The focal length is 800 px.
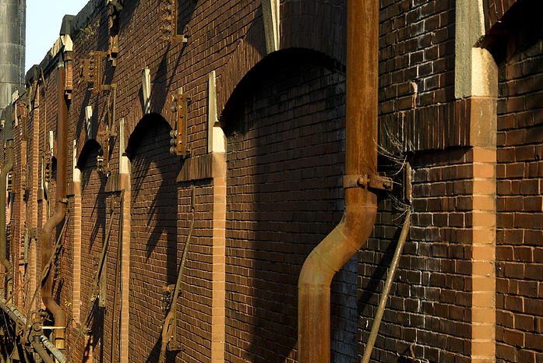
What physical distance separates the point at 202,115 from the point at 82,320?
815 cm

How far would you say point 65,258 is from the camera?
1664cm

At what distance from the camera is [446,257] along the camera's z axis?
13.3ft

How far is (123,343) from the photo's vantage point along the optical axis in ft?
37.1

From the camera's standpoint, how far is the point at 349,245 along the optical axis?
451 centimetres

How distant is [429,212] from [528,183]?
2.06ft

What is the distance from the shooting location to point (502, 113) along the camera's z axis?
12.9 feet

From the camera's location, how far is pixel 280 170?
6.58 meters

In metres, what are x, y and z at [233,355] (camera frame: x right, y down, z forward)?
(-0.35, 1.61, 7.42)

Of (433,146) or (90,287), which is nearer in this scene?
(433,146)

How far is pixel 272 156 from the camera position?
676 cm

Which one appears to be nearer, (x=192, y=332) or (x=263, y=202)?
(x=263, y=202)

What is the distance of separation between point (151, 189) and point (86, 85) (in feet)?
15.3

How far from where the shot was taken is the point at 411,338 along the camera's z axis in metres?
4.33

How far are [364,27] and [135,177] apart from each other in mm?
7385

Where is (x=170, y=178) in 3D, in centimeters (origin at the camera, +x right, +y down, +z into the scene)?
(-123, -3, 968)

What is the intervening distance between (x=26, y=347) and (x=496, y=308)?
47.4ft

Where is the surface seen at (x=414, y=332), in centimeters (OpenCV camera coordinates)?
(77, 81, 430)

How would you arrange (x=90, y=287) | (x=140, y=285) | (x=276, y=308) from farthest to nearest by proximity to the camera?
(x=90, y=287) → (x=140, y=285) → (x=276, y=308)

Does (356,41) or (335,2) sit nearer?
(356,41)

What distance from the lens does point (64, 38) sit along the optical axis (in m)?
16.1

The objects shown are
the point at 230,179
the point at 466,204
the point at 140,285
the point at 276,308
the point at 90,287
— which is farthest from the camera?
the point at 90,287

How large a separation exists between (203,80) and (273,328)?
2.79 m
